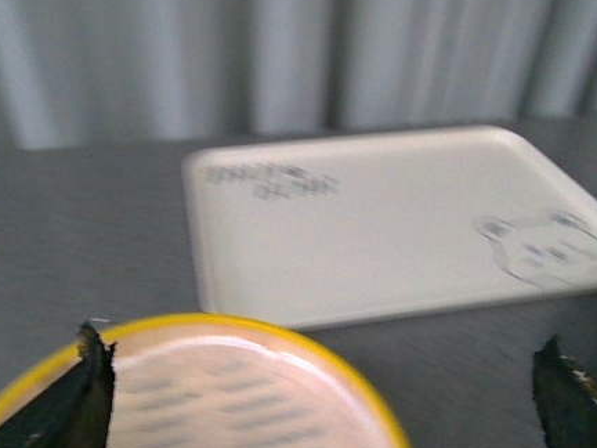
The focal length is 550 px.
Question: Can you tell me whether the point at 520,244 or the point at 180,288 is closer to the camera?
Answer: the point at 180,288

Question: Give me the direct distance from the point at 358,208 to the point at 517,206.
Answer: 165 mm

Question: How far from the point at 180,288 is the point at 126,203?
Answer: 151 mm

Question: For this image, determine the depth of the point at 517,206.
Answer: 578 mm

Question: how far the point at 520,244 from the point at 67,208
Answer: 439 mm

